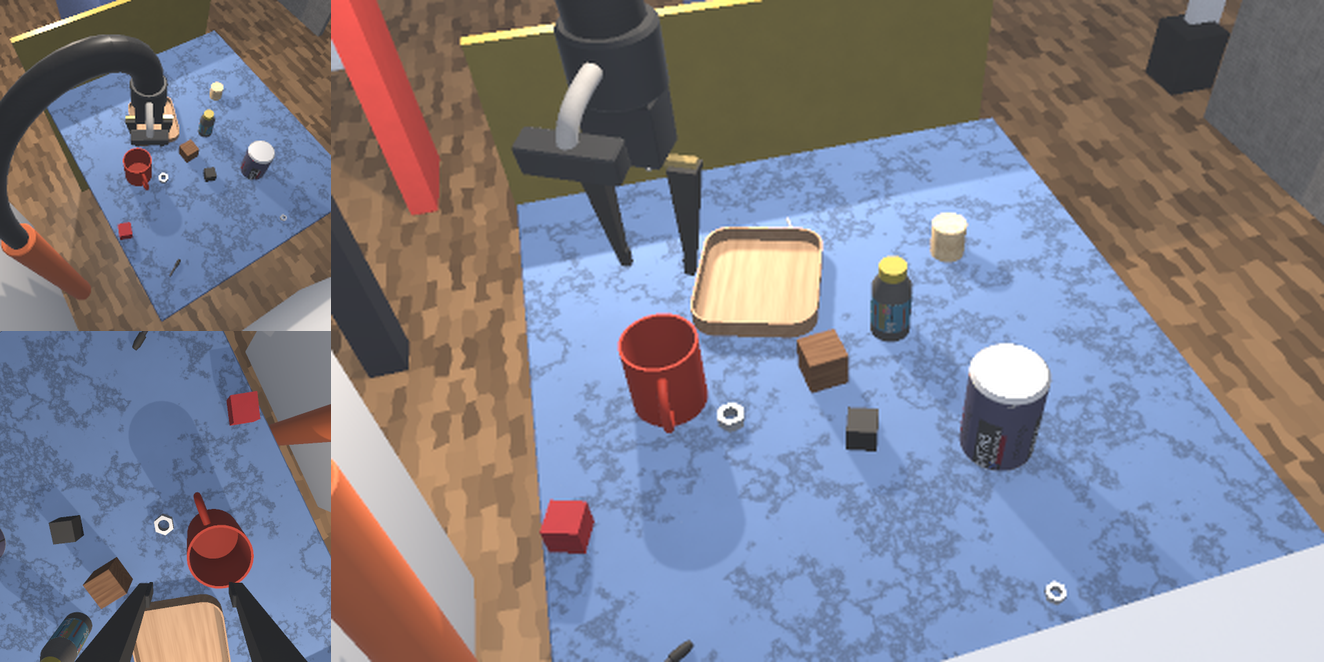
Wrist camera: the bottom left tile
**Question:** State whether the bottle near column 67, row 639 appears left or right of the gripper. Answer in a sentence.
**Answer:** In the photo, the bottle near column 67, row 639 is found to the left of the gripper.

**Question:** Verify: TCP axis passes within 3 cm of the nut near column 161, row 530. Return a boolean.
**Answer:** False

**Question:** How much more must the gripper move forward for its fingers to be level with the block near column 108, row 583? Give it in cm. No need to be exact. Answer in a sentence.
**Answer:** Along the tool axis, the block near column 108, row 583 sits beyond the tool tip by 18 cm.

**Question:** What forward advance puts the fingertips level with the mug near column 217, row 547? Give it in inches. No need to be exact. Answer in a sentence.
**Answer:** The mug near column 217, row 547 lies ahead of the gripper tips, along the gripper axis, by 9 in.

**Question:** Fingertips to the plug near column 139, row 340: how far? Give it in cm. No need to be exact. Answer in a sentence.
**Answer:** Distance from the claw tips to the plug near column 139, row 340 is estimated at 32 cm.

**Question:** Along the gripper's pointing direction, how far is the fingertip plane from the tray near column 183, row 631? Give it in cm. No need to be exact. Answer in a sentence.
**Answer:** Depth-wise, along the approach, the tray near column 183, row 631 lies in front of the fingers by 22 cm.

